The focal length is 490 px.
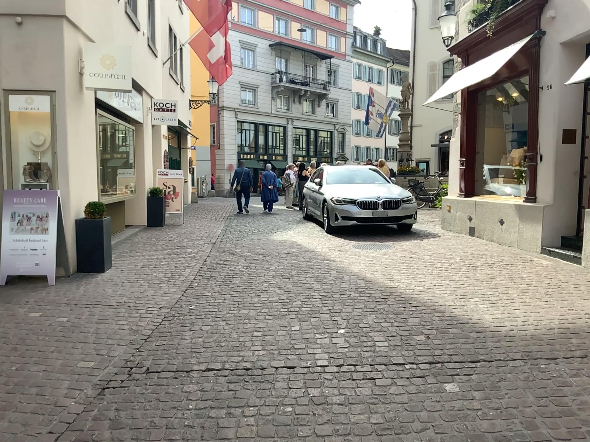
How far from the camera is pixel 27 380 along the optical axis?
321 cm

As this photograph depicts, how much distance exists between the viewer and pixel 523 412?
8.51 feet

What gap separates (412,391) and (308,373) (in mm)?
684

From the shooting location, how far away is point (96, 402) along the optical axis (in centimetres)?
293

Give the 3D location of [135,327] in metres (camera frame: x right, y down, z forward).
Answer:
(-1.35, 0.93, 4.32)

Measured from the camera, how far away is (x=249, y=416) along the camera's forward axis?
2.69 metres

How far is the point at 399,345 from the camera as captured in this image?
11.9 feet

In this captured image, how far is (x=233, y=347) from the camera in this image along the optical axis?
3.74m

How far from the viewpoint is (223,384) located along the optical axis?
312 centimetres

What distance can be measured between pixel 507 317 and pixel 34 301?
4477 mm

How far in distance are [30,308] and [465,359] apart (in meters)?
3.96

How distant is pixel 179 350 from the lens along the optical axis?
3754mm

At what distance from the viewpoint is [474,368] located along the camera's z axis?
3.14 m

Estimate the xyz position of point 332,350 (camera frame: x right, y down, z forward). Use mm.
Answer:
(305, 941, 3596)

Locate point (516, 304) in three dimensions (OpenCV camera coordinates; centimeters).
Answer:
(204, 75, 444)
